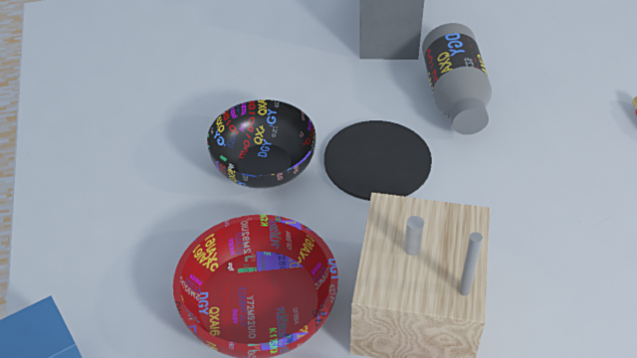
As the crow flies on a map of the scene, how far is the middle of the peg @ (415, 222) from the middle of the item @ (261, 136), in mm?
171
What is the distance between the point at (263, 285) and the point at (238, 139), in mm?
148
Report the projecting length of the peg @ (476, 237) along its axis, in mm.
55
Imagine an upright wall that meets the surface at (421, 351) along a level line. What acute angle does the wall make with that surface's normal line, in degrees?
90
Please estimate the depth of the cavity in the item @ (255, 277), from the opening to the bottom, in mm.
26
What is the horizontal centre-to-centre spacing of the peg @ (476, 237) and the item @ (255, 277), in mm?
139
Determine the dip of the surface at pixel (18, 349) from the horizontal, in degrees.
0
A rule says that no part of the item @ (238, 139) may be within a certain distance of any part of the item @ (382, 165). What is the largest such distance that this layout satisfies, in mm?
15
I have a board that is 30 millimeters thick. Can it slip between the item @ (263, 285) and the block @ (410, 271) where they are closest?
No
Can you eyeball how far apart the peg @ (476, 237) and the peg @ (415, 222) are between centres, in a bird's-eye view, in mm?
45
